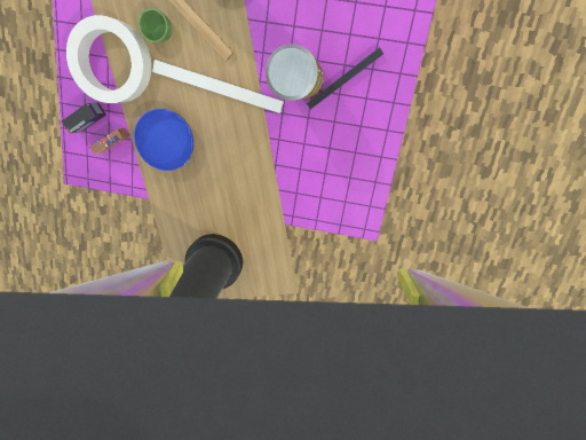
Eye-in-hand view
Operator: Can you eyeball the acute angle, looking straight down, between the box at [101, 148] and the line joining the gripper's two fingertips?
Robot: approx. 30 degrees
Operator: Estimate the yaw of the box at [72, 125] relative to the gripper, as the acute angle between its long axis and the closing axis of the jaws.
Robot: approx. 31 degrees
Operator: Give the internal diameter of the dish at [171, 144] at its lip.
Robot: approx. 84 mm
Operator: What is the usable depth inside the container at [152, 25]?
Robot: approx. 17 mm
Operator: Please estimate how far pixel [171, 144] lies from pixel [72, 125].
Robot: approx. 138 mm
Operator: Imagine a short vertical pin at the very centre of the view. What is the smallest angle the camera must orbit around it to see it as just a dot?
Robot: approx. 20 degrees
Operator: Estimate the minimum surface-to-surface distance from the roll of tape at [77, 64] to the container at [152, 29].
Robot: approx. 10 mm
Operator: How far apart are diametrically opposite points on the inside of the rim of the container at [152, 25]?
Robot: approx. 35 mm
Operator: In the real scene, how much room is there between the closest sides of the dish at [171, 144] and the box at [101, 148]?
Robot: approx. 18 mm
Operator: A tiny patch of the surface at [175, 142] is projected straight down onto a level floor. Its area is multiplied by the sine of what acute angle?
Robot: approx. 90 degrees
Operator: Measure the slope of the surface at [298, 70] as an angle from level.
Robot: approx. 0 degrees
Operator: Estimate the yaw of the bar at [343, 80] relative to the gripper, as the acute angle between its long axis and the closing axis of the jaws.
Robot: approx. 38 degrees
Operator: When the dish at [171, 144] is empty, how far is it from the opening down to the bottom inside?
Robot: approx. 16 mm
